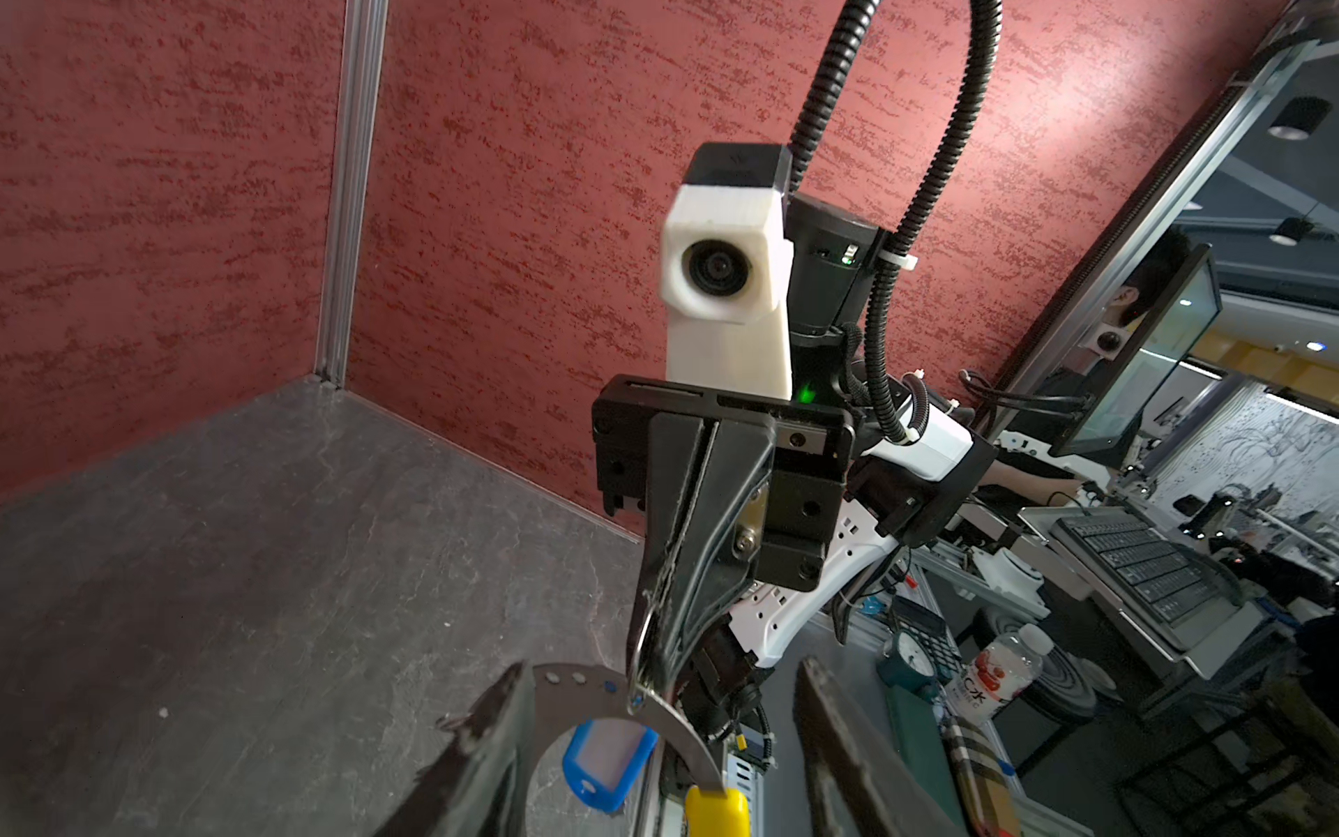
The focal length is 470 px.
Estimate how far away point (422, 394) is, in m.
0.867
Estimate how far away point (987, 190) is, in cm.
60.7
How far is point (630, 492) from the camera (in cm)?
20.8
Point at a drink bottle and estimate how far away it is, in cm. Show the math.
Pixel: (996, 670)
Edges: (954, 714), (1043, 633)
Size in the image = sqrt((1043 - 954)**2 + (714 - 633)**2) = 120 px
Physical size ~ 18.0 cm
Depth = focal length * physical size / size in the image = 470 * 18.0 / 120 = 70.5 cm
